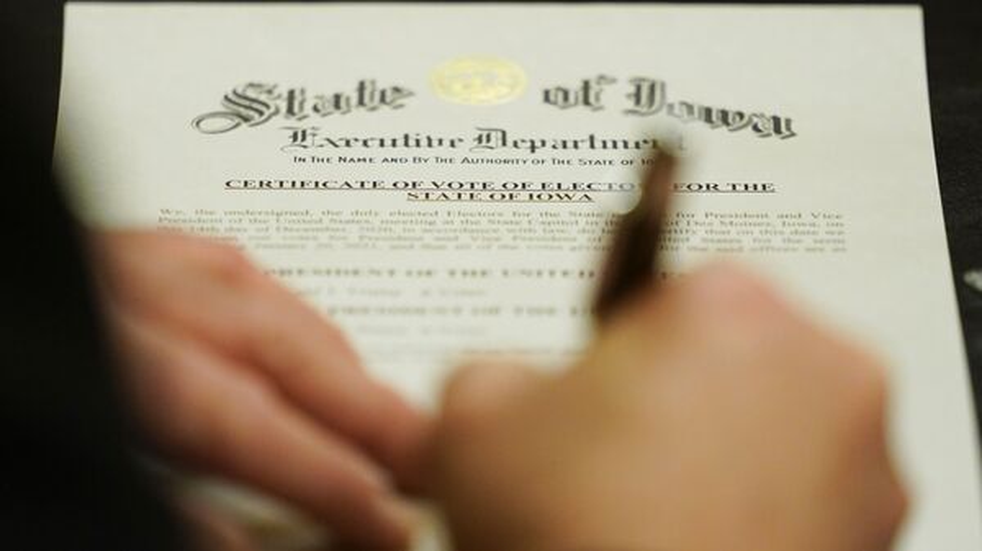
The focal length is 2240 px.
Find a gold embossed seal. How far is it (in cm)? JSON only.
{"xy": [478, 80], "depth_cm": 58.9}
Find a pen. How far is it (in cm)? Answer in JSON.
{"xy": [635, 241], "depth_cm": 45.7}
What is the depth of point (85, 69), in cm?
59.0
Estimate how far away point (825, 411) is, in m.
0.474
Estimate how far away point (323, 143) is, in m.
0.572
